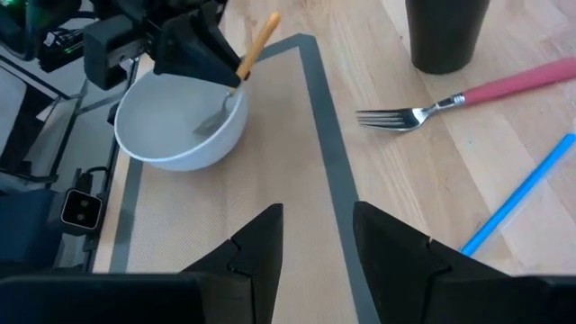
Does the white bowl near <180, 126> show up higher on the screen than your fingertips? yes
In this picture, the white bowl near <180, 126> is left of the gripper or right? left
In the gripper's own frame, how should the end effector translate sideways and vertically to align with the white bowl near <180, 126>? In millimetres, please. left: 153mm / down: 33mm
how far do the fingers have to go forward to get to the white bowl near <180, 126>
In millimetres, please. 280mm
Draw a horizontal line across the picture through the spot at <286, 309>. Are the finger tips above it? yes
